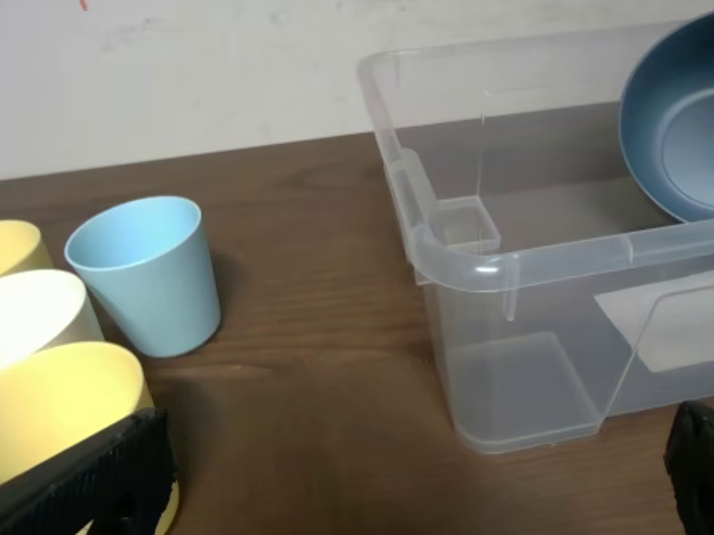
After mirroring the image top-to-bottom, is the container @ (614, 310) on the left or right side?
Right
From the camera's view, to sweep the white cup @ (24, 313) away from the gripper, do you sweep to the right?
No
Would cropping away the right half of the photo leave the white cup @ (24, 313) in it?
Yes
